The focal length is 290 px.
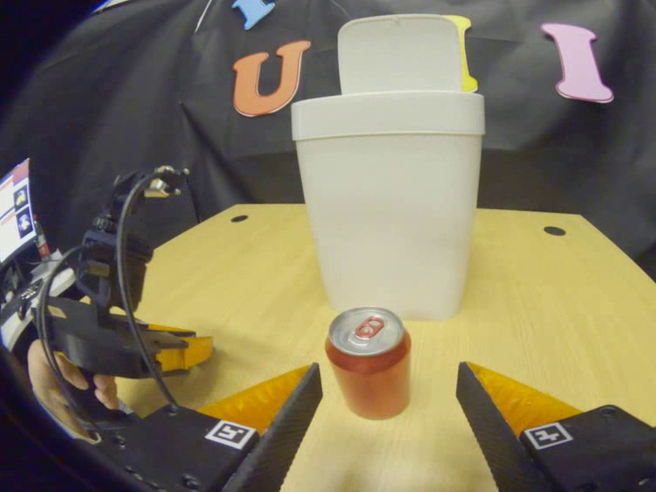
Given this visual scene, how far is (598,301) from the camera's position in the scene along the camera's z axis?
26.2 cm

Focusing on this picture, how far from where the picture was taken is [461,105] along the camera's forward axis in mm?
199

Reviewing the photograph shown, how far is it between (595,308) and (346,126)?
0.433 metres

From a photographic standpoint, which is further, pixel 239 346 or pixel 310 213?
pixel 239 346

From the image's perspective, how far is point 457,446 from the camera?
0.166 metres

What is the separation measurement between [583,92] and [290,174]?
2.982 feet

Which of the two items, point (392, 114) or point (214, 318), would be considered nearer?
point (392, 114)

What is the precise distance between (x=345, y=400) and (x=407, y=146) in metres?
0.276

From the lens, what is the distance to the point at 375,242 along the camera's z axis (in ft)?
1.004

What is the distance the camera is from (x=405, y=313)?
0.351m

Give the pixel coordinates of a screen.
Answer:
(10, 212)

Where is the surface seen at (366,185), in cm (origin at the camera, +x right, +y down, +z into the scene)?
(3.7, -6.9, 27.2)

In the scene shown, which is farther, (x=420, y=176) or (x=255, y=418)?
(x=420, y=176)

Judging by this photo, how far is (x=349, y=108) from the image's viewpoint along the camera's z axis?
23.3 cm

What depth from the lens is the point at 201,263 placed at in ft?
1.984

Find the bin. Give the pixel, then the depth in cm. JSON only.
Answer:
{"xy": [391, 198], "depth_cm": 27.1}

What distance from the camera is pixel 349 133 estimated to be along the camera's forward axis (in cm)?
24.8

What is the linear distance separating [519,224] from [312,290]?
1.658 feet

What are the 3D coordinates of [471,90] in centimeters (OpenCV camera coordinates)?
(33.6, -46.1, 53.9)

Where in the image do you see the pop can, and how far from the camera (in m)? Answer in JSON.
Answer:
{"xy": [368, 362], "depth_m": 0.177}
